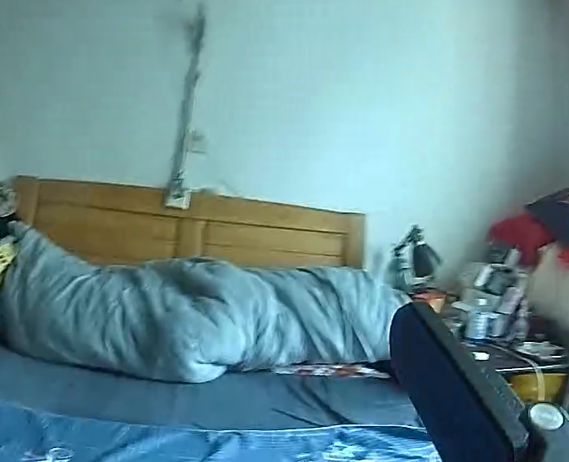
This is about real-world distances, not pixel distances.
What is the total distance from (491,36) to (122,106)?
1972mm

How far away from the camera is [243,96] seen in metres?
2.212

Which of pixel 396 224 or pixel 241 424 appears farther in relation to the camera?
pixel 396 224

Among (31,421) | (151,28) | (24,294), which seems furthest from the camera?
(151,28)

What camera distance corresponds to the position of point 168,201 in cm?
217.0

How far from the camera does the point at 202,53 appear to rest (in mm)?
2160

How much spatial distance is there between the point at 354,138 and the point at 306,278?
2.450 ft

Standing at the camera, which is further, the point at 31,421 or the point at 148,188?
the point at 148,188

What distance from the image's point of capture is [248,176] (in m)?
2.237

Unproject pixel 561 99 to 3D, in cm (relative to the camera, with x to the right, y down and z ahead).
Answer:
(163.2, -68.2, 254.1)

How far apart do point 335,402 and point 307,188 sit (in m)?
1.031

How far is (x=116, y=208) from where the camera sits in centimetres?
211.8

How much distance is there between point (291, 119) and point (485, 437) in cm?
224.2

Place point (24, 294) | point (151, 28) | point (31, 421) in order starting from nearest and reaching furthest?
point (31, 421) < point (24, 294) < point (151, 28)

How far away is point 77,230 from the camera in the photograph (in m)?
2.074

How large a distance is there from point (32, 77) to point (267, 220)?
1253 millimetres

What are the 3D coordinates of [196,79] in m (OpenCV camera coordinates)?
(-0.381, -0.673, 2.162)

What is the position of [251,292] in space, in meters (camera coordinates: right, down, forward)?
(-0.115, 0.219, 1.801)

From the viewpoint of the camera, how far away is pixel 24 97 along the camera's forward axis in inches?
78.37

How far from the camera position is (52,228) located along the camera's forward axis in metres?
2.045

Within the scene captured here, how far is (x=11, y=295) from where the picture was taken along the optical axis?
1.519m

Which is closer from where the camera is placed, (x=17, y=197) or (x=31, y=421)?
(x=31, y=421)

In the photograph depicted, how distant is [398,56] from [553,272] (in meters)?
1.244
